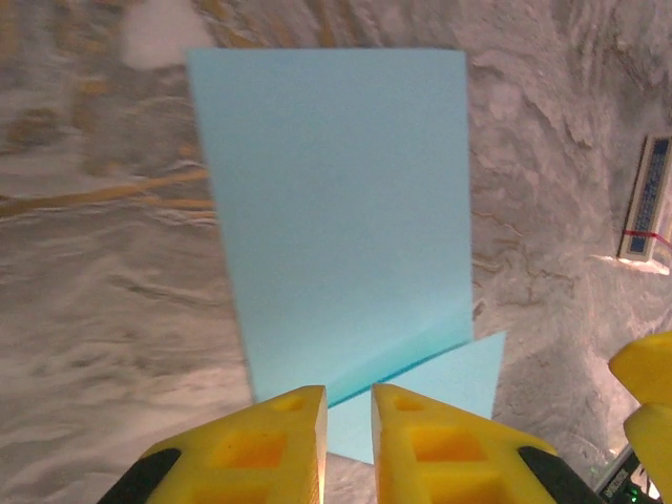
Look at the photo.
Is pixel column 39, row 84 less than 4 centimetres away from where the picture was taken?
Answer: No
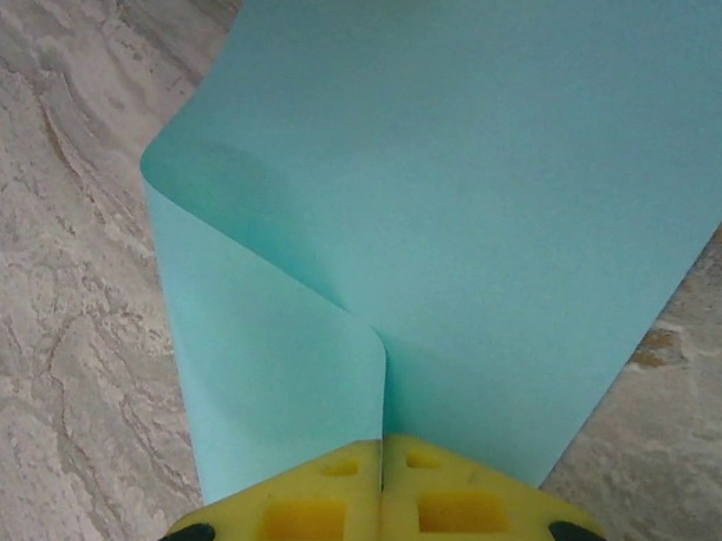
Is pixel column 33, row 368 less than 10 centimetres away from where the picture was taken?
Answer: No
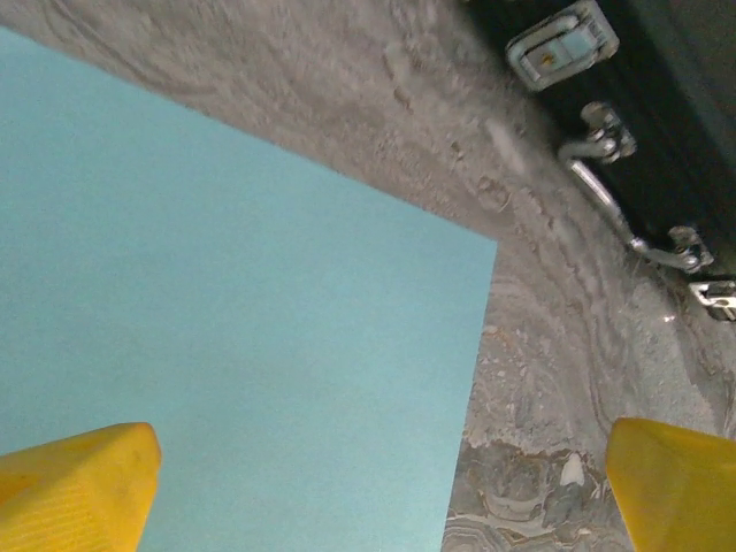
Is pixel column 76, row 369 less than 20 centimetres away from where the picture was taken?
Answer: Yes
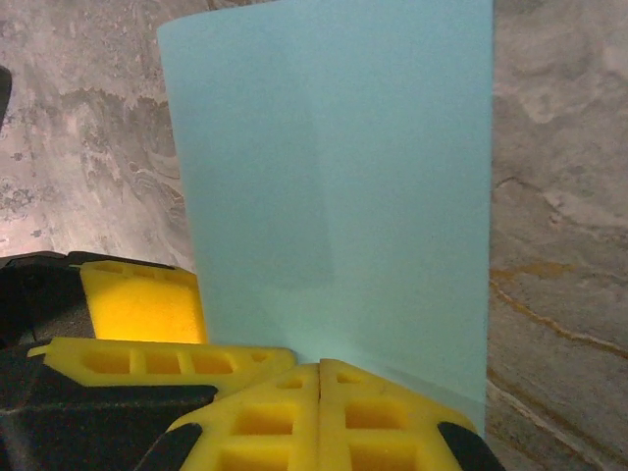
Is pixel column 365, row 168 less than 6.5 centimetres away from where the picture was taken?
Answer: No
